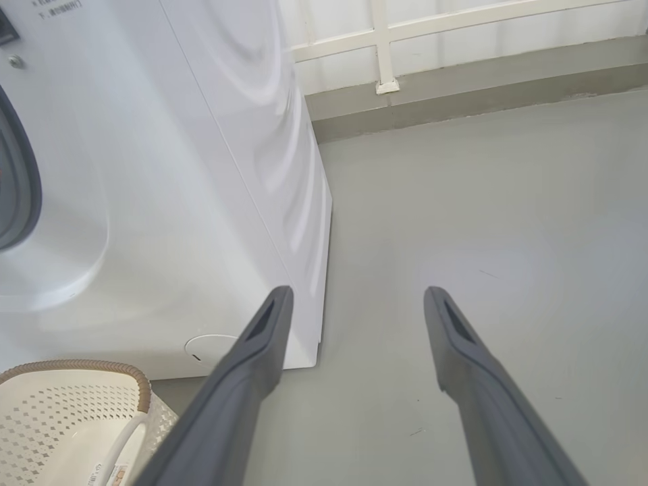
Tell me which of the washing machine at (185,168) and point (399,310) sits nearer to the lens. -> The nearer one is the washing machine at (185,168).
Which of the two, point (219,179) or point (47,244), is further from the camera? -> I think point (47,244).
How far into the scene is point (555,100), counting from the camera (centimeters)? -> Its depth is about 81.1 centimeters.
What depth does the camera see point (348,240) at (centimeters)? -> About 63.7 centimeters from the camera.
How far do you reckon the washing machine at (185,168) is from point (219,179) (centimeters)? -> approx 2.6 centimeters
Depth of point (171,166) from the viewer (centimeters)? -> I'd say 24.0 centimeters.
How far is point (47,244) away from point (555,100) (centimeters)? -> Straight line: 106.7 centimeters.
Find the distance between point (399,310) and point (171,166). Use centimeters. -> The distance is about 37.1 centimeters.
